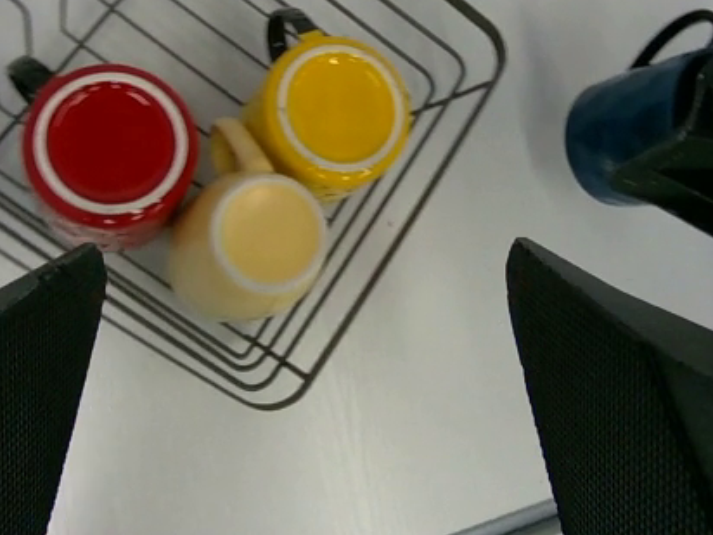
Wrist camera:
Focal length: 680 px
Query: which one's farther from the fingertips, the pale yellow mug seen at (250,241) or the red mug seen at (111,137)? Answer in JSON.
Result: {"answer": "red mug"}
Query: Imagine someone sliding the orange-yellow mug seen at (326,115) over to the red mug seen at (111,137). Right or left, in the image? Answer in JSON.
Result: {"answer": "left"}
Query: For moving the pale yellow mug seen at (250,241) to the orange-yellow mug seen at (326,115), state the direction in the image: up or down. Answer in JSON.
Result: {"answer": "up"}
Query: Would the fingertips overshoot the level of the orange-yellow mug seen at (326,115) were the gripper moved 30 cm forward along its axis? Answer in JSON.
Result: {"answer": true}
